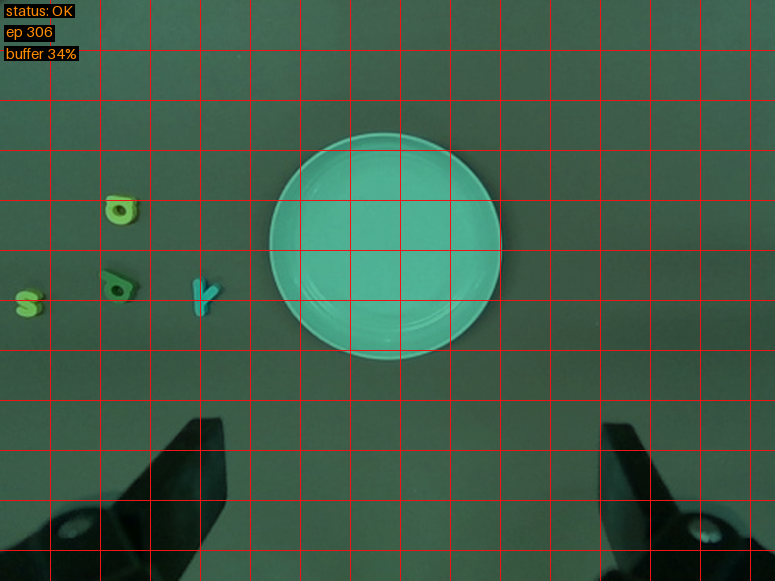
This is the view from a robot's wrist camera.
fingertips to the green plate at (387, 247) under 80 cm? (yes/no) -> Yes.
